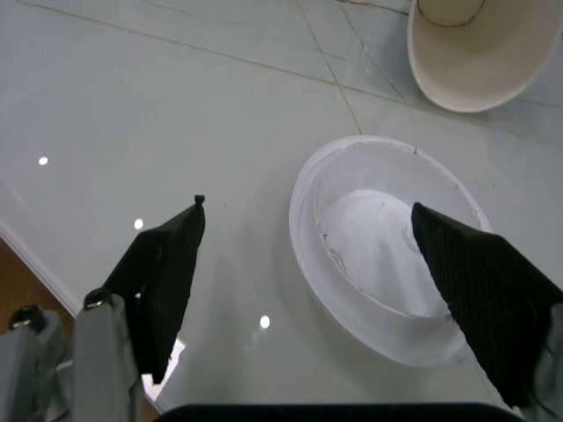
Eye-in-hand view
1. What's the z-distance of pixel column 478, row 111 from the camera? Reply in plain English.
By my estimate, pixel column 478, row 111 is 19.0 centimetres from the camera.
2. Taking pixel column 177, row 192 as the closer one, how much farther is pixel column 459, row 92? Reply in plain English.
Subtracting the depth of pixel column 177, row 192 from that of pixel column 459, row 92 gives 4.7 centimetres.
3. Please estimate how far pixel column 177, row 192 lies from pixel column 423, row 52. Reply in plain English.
The distance from pixel column 177, row 192 to pixel column 423, row 52 is 19.6 centimetres.
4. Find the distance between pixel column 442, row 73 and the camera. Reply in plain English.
The distance from the camera to pixel column 442, row 73 is 20.8 centimetres.
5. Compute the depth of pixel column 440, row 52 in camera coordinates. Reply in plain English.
The camera's distance to pixel column 440, row 52 comes out to 22.3 centimetres.
